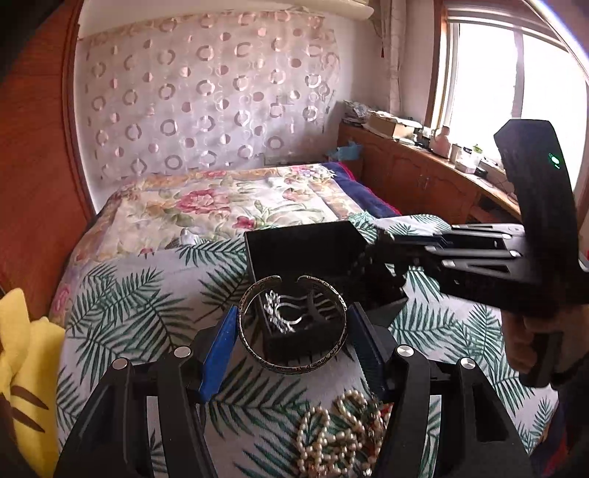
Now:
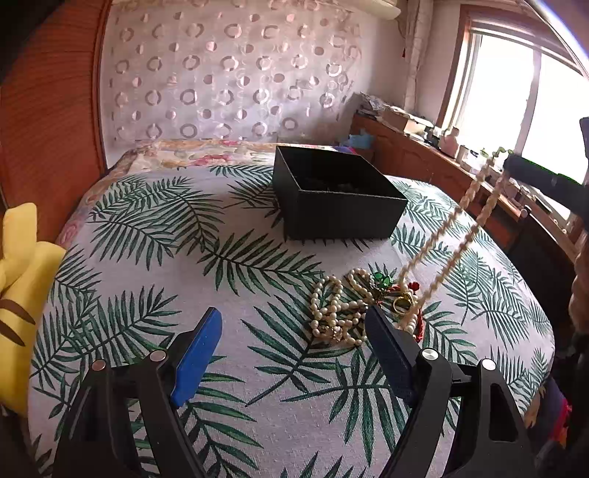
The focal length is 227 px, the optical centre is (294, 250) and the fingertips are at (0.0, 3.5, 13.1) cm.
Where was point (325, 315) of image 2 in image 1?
[311, 453]
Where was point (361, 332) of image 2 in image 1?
[348, 460]
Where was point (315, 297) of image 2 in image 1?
[301, 435]
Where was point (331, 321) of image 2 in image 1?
[317, 458]
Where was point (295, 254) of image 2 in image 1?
[278, 382]
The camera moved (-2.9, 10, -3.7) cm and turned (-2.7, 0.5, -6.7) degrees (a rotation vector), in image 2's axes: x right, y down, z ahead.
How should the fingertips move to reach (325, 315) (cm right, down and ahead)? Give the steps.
In image 1: (311, 453)
Lens distortion: too large to triangulate
Estimated depth ≈ 16.7 cm
Right of the camera ≈ 2.4 cm
Down from the camera ≈ 5.0 cm
Offset = (right, down, depth) − fingertips = (2.4, 5.0, 16.7) − (0.0, 3.5, 13.1) = (2.4, 1.5, 3.6) cm
Is that point where the fingertips would close? no
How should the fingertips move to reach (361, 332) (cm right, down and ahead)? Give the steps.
In image 1: (348, 460)
Lens distortion: too large to triangulate
Estimated depth ≈ 16.2 cm
Right of the camera ≈ 5.2 cm
Down from the camera ≈ 6.4 cm
Offset = (right, down, depth) − fingertips = (5.2, 6.4, 16.2) − (0.0, 3.5, 13.1) = (5.2, 2.9, 3.1) cm
Is that point where the fingertips would close? no
